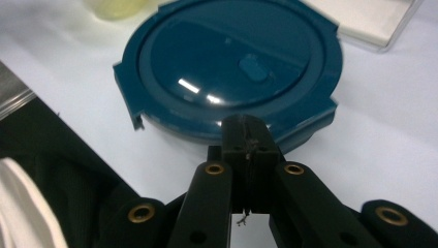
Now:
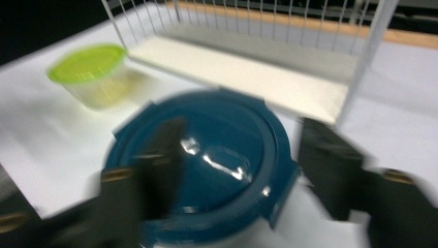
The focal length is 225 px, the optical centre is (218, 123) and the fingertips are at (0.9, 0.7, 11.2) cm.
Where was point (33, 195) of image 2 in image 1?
[50, 97]
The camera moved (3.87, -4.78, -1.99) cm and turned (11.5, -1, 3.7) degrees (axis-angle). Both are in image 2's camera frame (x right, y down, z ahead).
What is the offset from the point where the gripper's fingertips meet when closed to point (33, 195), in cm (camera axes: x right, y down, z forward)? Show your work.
In image 1: (50, 97)
Lens distortion: small
Without the rotation = (50, 97) rotated by (-11.5, 1, -3.7) degrees = (56, 153)
Shift in y = 153 - 195 = -42 px
Pixels from centre = 153 - 123 = 30 px
Depth = (focal length * move down - pixels from centre * move ahead) / shift = (225 * (-4.78) - 30 * (-1.99)) / (-42) = (-1075.5 - (-59.7)) / (-42) = -1015.8 / (-42) = 24.2 cm
Right of the camera: about -20.1 cm
Down from the camera: about 7.9 cm
Offset = (right, down, depth) - fingertips = (-20.1, 7.9, 24.2) - (0.9, 0.7, 11.2) = (-21.0, 7.2, 13.0) cm
Between the fingers? no
